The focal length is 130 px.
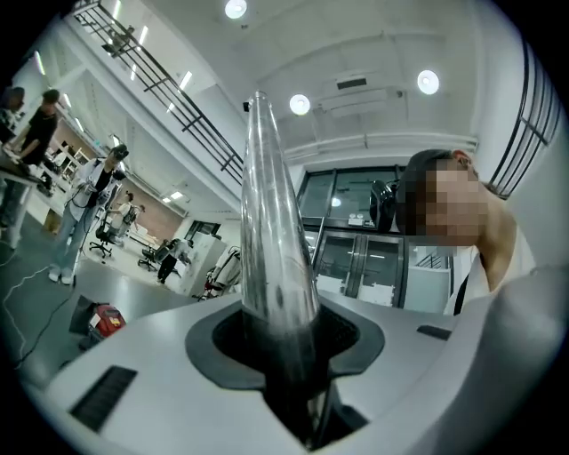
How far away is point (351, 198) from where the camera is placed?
123.19 inches

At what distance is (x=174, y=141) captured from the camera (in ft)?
6.443

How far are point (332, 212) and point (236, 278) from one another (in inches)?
104.45

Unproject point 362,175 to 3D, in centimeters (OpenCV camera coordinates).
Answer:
(219.3, -136.1, 328.4)

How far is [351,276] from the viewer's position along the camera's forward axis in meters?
2.196

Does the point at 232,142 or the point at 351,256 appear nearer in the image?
the point at 351,256

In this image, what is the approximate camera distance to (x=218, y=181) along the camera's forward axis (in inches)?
114.47

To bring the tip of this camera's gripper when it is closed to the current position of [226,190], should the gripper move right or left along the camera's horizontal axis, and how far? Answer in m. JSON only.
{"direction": "left", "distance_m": 1.391}

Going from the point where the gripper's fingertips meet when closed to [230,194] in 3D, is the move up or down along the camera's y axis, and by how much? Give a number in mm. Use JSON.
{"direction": "up", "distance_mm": 824}

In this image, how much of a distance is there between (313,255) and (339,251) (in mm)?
530

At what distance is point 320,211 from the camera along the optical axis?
340.5cm

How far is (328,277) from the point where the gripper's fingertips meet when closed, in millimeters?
2643

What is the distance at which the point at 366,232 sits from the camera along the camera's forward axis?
8.009 ft

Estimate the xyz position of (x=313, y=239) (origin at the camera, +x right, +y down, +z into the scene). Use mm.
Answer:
(704, 340, 3038)

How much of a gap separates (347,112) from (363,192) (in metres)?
2.159

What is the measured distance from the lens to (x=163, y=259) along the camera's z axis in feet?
9.255

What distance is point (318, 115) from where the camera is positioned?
307.2 cm

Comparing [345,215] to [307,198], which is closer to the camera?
[345,215]

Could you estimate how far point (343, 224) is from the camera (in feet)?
8.906

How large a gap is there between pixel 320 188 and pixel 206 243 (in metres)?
3.678

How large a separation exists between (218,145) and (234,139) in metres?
0.610

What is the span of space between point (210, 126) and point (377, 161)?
4.325 metres

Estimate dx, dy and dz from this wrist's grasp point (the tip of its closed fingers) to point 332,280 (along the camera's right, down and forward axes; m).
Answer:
(0.937, 0.998, 2.236)

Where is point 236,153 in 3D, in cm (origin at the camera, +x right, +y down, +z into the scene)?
(-127.3, -199.4, 339.4)

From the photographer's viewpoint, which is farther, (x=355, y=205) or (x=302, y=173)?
(x=302, y=173)
